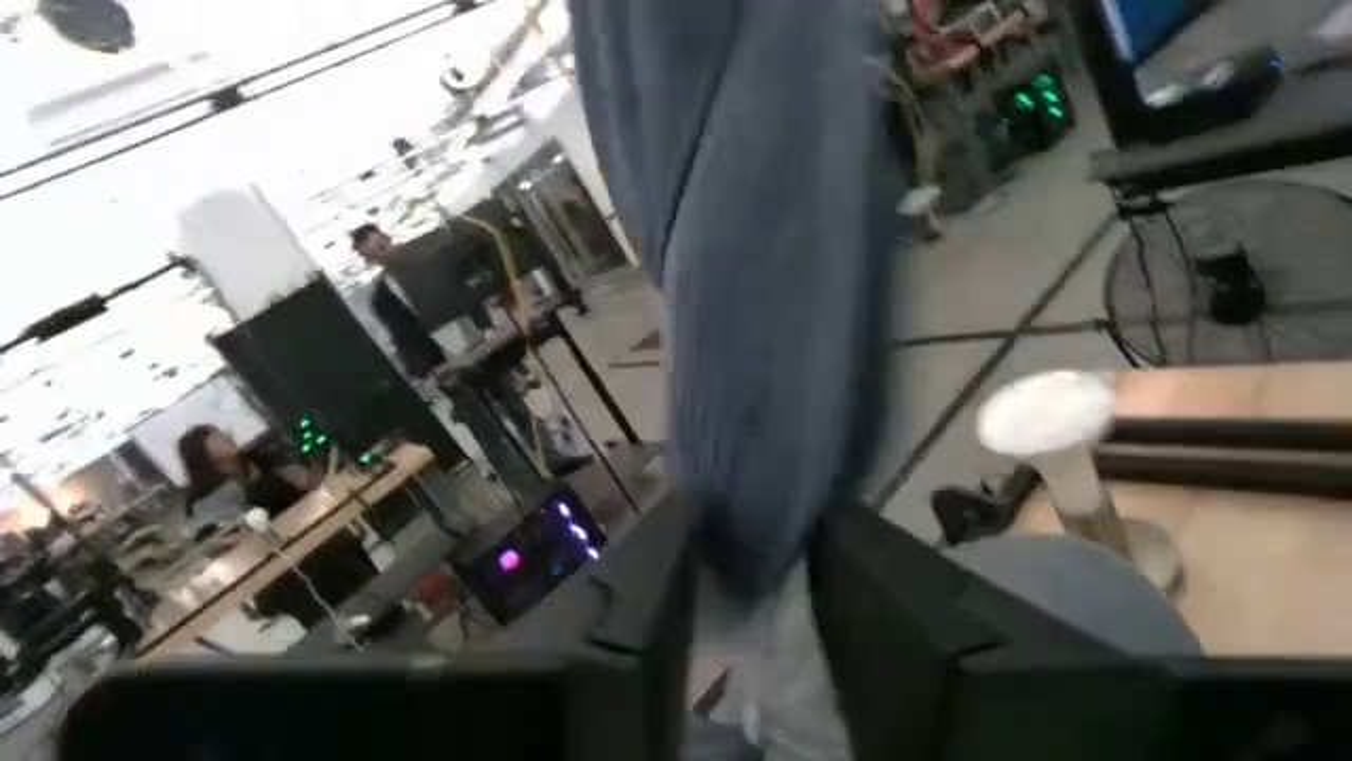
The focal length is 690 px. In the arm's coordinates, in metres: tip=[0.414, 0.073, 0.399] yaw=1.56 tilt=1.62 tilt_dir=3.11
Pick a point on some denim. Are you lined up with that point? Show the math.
Denim: at (738, 497)
Spot straight below the gripper: (744, 507)
Gap right in the picture ≈ 0.001 m
Gap up in the picture ≈ -0.008 m
Picture right, in the arm's axes = (cos(yaw), sin(yaw)) = (cos(1.56), sin(1.56)) = (0.011, 1.000)
Picture up, in the arm's axes = (-sin(yaw), cos(yaw)) = (-1.000, 0.011)
Move = gap right × picture right + gap up × picture up = 0.001 × (0.011, 1.000) + (-0.008) × (-1.000, 0.011) = (0.008, 0.001) m
New position = tip + move = (0.414, 0.073) + (0.008, 0.001) = (0.422, 0.074) m
Distance to move = √(0.008² + 0.001²) = 0.008 m
Lined up (within 0.02 m)? 0.008 < 0.02, so yes
